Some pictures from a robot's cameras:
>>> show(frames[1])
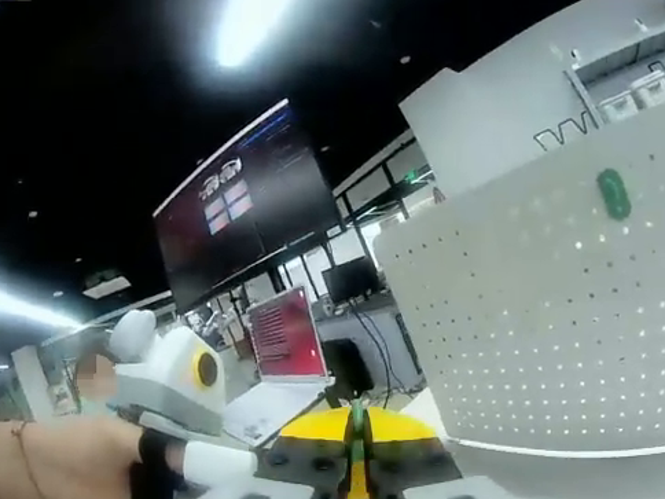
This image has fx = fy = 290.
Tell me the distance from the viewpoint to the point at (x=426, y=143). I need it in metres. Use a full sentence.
The distance from the camera to the point at (x=426, y=143) is 2.80 metres.

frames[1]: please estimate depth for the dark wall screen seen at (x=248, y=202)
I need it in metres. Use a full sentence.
The scene depth at the dark wall screen seen at (x=248, y=202) is 0.67 metres.

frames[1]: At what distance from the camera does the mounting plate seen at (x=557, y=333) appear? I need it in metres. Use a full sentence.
In camera coordinates, the mounting plate seen at (x=557, y=333) has a depth of 0.23 metres.

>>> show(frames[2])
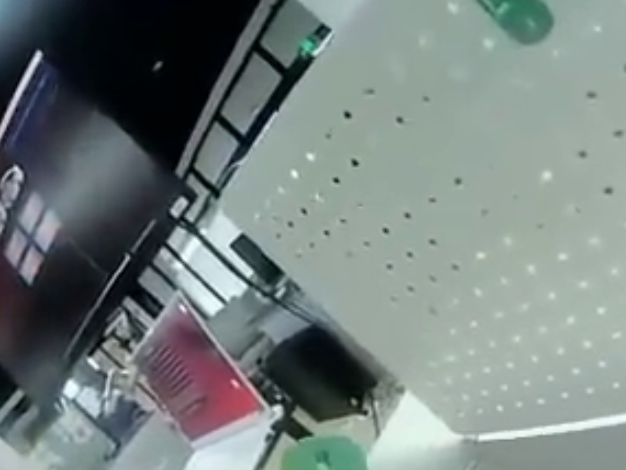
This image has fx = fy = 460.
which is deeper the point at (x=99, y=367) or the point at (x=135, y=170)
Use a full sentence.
Of the two, the point at (x=99, y=367) and the point at (x=135, y=170), the farther is the point at (x=99, y=367).

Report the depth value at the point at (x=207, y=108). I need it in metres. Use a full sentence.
The z-distance from the camera to the point at (x=207, y=108) is 4.65 metres.

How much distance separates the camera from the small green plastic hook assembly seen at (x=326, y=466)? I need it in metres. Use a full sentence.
From the viewpoint of this photo, the small green plastic hook assembly seen at (x=326, y=466) is 0.13 metres away.

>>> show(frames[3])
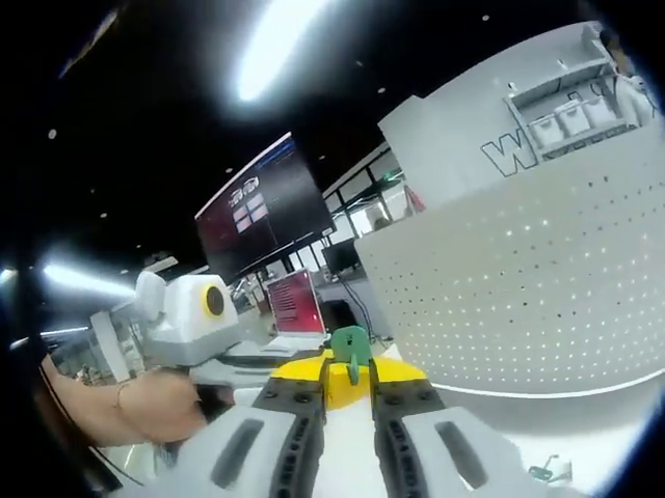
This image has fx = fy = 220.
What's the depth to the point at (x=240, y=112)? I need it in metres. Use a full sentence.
From where the picture was taken, the point at (x=240, y=112) is about 1.69 metres away.

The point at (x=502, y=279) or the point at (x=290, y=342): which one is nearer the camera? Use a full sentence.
In the depth comparison of the point at (x=502, y=279) and the point at (x=290, y=342), the closer one is the point at (x=502, y=279).

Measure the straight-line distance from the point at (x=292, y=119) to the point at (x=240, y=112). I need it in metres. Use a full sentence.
Taking depth into account, the point at (x=292, y=119) and the point at (x=240, y=112) are 0.69 metres apart.

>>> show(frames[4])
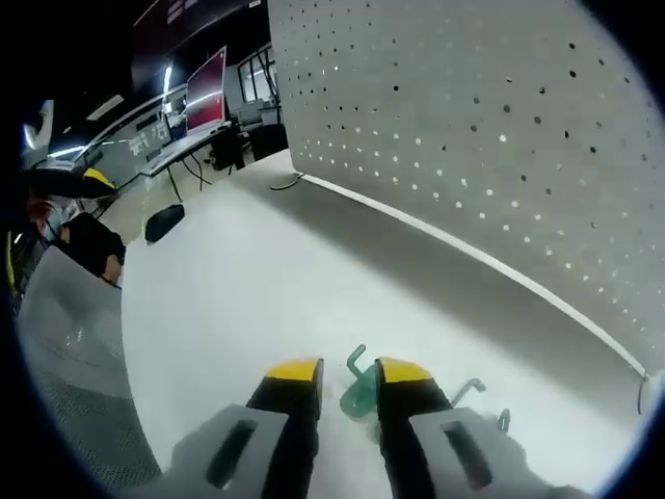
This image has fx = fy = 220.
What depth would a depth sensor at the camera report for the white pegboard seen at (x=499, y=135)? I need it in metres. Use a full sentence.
The white pegboard seen at (x=499, y=135) has a depth from the camera of 0.12 metres.

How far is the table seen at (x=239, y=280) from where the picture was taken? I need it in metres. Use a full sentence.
The camera sees the table seen at (x=239, y=280) at a depth of 0.21 metres.

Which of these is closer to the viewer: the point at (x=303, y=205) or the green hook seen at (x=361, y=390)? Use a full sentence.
Out of the point at (x=303, y=205) and the green hook seen at (x=361, y=390), closest to the camera is the green hook seen at (x=361, y=390).

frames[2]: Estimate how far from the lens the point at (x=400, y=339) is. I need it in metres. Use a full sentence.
The camera sees the point at (x=400, y=339) at a depth of 0.42 metres.

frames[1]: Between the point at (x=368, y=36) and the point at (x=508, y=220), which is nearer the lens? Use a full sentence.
Of the point at (x=508, y=220) and the point at (x=368, y=36), the lower depth value goes to the point at (x=508, y=220).

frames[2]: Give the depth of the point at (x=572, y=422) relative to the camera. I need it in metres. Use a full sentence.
Looking through the camera, the point at (x=572, y=422) is about 0.35 metres away.

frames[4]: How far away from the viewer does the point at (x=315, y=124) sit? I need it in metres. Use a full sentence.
The point at (x=315, y=124) appears at a camera distance of 0.26 metres.

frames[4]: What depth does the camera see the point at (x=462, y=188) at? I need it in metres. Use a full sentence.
Measured from the camera, the point at (x=462, y=188) is 0.18 metres away.

